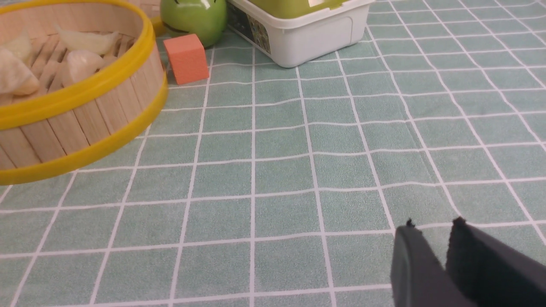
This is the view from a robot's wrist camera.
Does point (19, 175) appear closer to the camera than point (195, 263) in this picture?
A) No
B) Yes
A

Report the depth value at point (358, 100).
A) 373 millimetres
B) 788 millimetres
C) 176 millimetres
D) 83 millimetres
A

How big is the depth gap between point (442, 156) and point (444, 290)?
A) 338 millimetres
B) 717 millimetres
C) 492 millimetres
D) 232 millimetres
D

